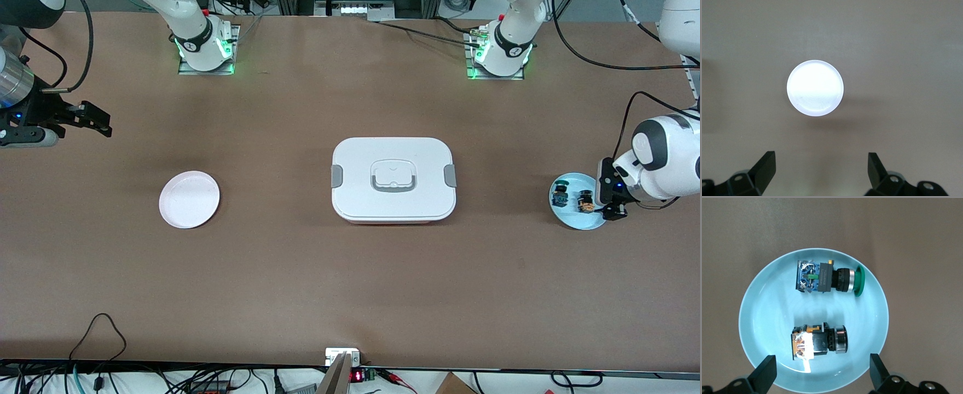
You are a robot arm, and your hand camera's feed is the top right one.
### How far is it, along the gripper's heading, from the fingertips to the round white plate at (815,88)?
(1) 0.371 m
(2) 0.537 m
(1)

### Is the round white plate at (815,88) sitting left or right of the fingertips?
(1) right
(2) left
(2)

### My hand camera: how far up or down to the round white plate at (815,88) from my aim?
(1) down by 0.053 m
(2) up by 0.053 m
(2)

